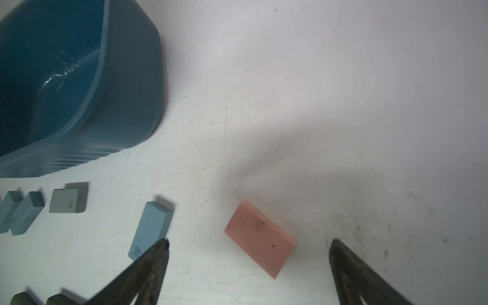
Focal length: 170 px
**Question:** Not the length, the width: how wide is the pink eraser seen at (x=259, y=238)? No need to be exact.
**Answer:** 3 cm wide.

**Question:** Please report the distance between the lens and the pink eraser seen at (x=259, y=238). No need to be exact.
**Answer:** About 11 cm from the camera.

